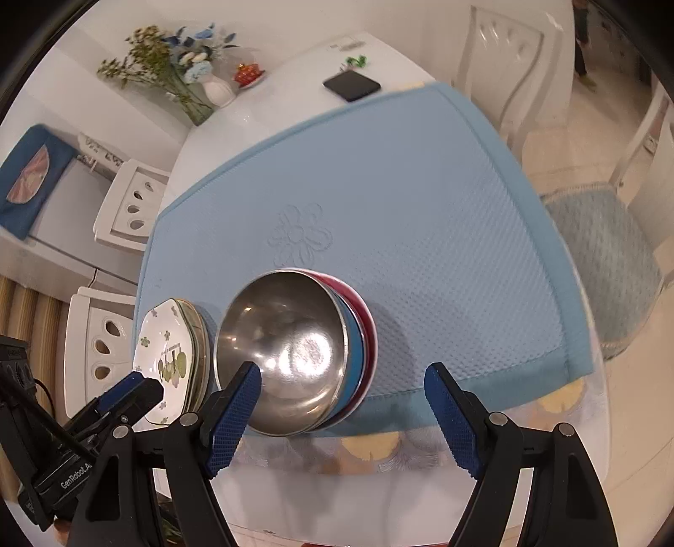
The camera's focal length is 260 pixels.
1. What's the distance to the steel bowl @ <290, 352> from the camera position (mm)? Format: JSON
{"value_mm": 207}
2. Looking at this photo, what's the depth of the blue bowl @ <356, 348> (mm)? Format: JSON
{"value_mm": 155}
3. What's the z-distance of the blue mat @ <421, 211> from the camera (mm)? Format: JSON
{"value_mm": 263}
